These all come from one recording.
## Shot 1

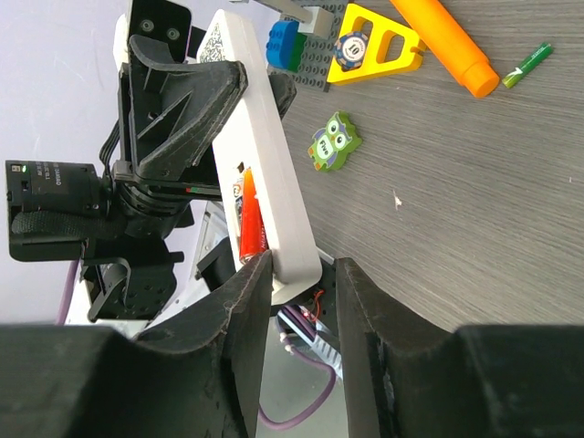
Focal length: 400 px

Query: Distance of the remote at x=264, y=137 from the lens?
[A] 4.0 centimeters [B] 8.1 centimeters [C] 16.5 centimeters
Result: [C] 16.5 centimeters
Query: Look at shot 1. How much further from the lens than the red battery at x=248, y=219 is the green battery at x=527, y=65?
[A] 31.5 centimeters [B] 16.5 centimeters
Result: [B] 16.5 centimeters
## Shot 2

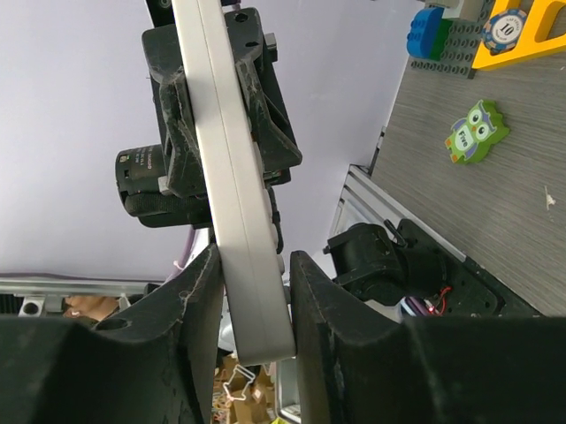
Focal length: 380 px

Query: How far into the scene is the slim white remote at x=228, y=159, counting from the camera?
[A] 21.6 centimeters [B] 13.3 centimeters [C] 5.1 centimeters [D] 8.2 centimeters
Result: [B] 13.3 centimeters
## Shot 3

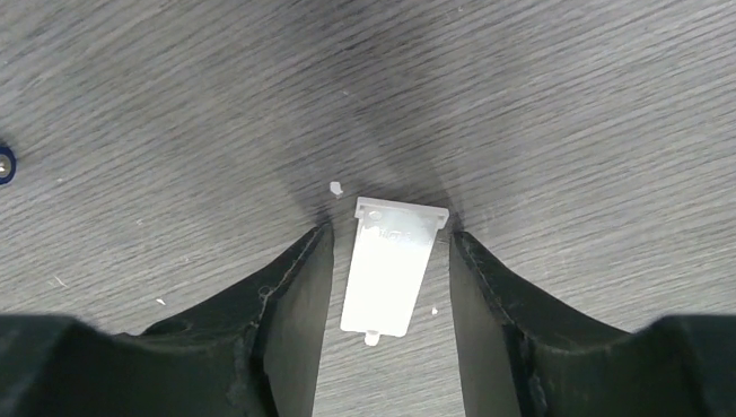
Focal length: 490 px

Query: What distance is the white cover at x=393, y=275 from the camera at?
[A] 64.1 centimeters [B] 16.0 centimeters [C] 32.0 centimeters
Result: [B] 16.0 centimeters
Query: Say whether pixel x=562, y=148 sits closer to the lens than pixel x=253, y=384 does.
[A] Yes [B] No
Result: [B] No
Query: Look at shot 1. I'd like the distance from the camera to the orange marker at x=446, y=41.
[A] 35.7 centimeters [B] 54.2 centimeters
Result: [A] 35.7 centimeters
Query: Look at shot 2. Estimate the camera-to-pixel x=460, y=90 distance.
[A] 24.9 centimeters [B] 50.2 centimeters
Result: [B] 50.2 centimeters
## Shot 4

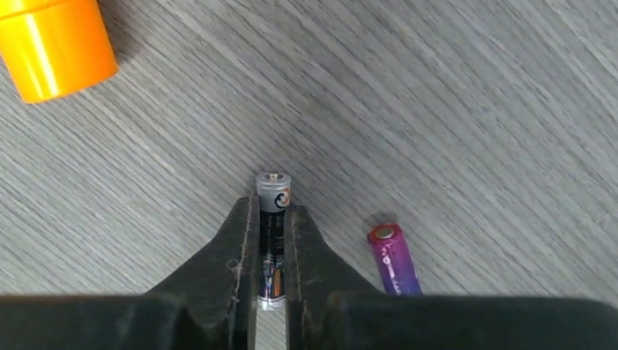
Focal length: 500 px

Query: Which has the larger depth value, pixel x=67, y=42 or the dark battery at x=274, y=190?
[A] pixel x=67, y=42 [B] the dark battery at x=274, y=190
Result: [B] the dark battery at x=274, y=190
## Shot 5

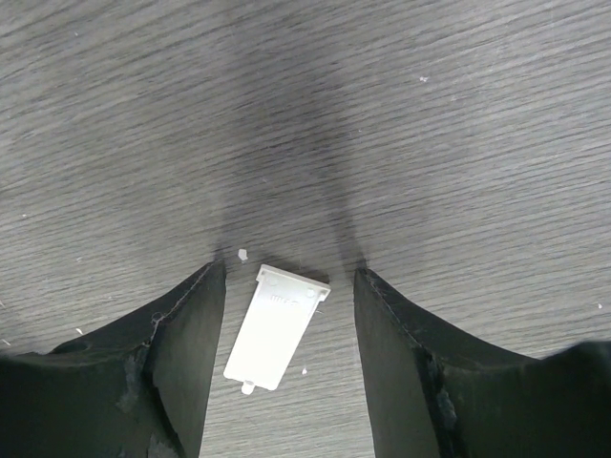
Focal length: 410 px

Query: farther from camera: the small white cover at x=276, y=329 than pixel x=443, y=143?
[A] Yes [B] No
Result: [A] Yes
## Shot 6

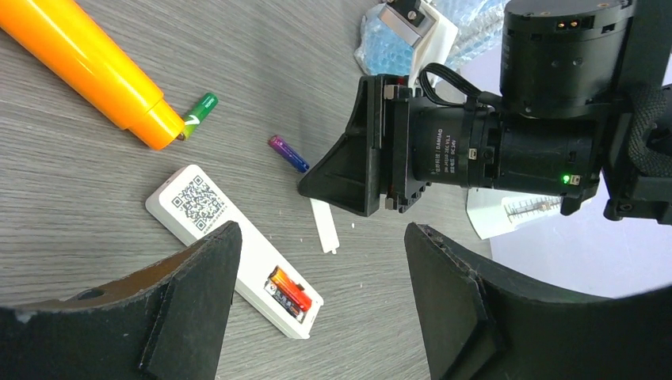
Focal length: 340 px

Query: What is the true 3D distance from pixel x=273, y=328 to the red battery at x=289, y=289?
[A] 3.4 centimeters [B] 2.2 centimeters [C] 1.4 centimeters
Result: [A] 3.4 centimeters
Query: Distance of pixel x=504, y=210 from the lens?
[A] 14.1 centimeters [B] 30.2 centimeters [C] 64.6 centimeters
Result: [C] 64.6 centimeters
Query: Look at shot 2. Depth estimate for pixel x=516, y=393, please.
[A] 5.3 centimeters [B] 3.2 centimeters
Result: [B] 3.2 centimeters
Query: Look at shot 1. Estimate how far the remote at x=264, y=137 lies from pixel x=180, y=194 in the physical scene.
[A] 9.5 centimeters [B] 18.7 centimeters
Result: [A] 9.5 centimeters
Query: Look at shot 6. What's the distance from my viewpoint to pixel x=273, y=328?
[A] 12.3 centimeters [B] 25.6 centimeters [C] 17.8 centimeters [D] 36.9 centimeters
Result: [B] 25.6 centimeters
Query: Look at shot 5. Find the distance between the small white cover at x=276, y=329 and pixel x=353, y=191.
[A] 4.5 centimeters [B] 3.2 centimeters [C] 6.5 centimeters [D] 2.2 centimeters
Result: [C] 6.5 centimeters
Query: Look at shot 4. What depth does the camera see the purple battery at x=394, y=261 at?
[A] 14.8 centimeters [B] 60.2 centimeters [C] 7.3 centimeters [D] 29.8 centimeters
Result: [A] 14.8 centimeters
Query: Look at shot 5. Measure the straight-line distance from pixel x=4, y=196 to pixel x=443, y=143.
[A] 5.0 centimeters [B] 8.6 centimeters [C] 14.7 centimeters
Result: [C] 14.7 centimeters
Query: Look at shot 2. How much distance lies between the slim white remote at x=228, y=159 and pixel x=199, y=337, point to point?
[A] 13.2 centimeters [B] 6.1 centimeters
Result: [B] 6.1 centimeters
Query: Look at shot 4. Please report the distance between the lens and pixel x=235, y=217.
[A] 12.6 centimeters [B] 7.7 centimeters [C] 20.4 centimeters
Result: [A] 12.6 centimeters
